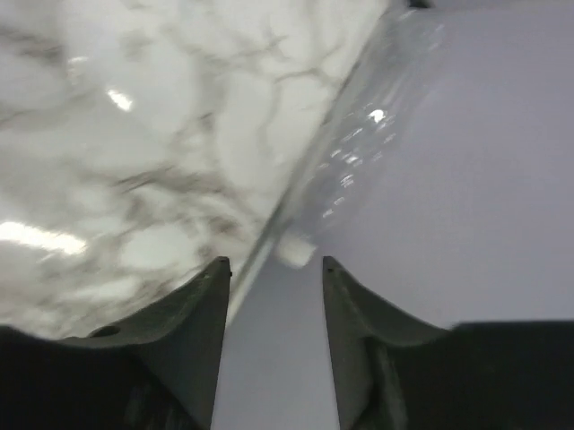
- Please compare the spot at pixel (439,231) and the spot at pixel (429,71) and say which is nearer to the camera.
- the spot at pixel (439,231)
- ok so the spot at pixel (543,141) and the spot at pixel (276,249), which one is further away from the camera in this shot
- the spot at pixel (276,249)
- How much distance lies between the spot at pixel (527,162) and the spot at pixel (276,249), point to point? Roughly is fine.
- approx. 20 centimeters
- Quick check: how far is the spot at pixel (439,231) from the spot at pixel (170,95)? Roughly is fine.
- approx. 20 centimeters
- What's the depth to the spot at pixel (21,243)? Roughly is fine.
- approx. 20 centimeters
